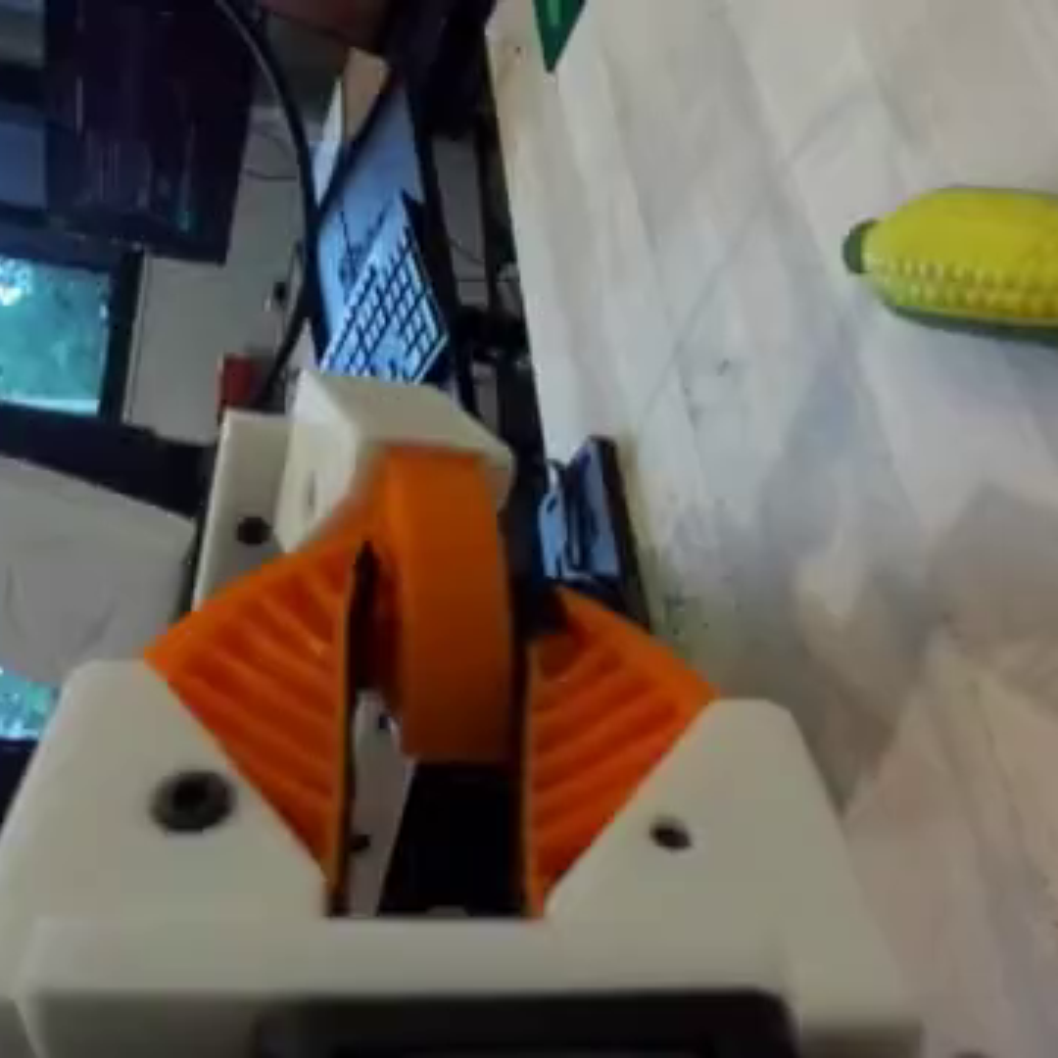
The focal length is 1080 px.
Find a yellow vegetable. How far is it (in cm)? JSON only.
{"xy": [1018, 263], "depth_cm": 24.3}
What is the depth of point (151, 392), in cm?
310.4
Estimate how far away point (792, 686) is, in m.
0.35
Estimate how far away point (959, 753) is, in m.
0.28
